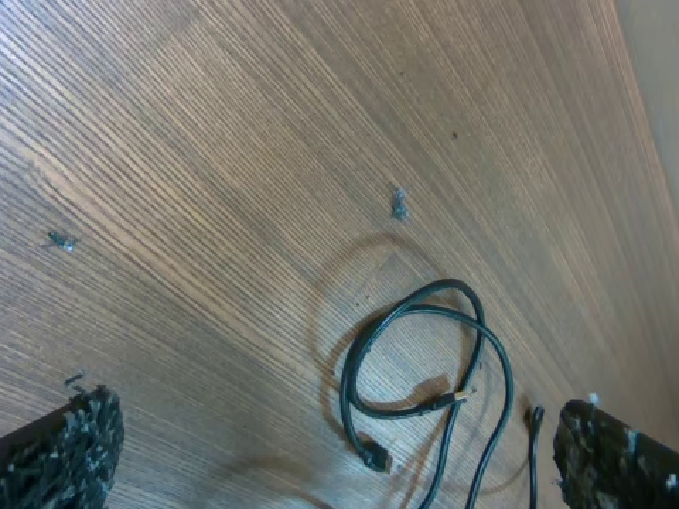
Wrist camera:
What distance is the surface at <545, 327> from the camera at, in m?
Maybe 0.394 meters.
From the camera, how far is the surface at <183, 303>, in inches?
That's 8.7 inches.
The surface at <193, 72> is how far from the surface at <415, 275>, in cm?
The distance is about 17.7 centimeters.
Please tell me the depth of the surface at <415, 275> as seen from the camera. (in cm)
Around 30.0 centimeters.
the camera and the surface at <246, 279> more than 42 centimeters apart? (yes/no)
no
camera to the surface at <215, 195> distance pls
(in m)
Maybe 0.221 meters.
